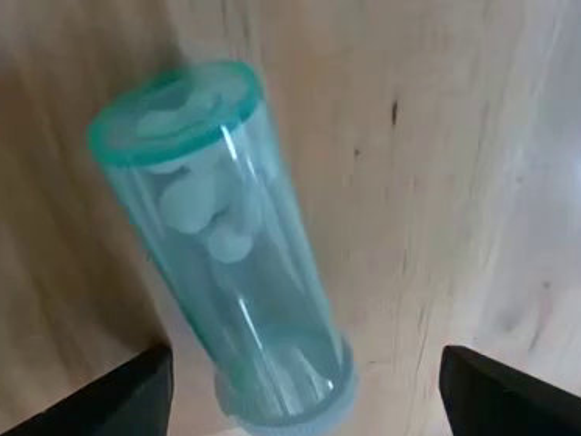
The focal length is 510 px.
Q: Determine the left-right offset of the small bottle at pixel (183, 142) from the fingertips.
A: 20 millimeters to the left
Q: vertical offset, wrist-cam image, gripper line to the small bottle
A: 50 millimeters up
